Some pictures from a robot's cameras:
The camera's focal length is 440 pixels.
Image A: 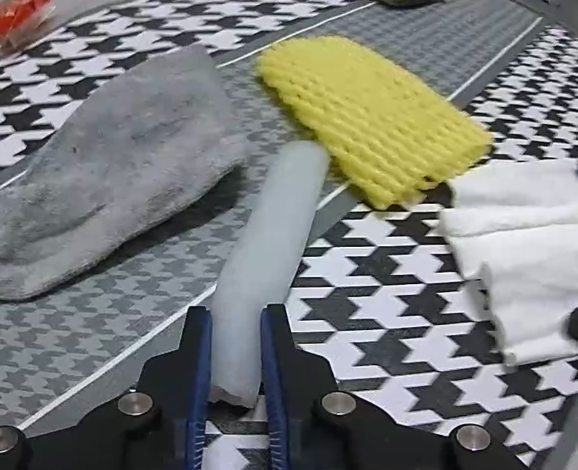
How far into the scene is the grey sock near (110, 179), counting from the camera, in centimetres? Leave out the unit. 16.0
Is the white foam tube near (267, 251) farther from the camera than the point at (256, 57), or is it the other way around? point at (256, 57)
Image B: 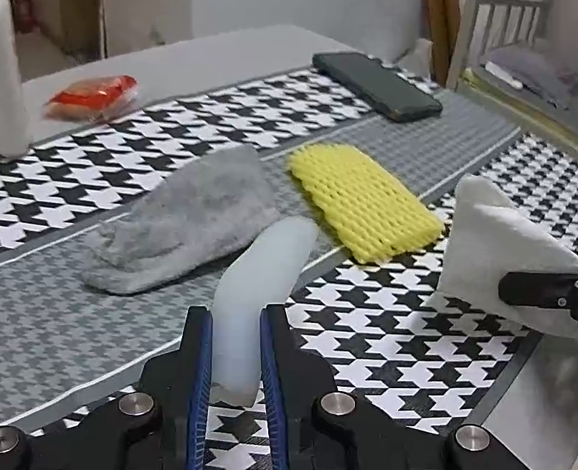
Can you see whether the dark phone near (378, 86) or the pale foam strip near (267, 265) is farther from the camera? dark phone
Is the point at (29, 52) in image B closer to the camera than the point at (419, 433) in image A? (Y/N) N
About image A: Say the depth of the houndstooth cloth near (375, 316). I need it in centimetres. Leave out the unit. 14.6
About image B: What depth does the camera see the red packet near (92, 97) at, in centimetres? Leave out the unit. 35.6
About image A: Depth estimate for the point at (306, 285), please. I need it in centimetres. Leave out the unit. 15.2
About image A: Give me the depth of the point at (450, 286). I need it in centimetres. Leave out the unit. 15.5
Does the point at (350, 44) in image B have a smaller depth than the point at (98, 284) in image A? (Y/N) N
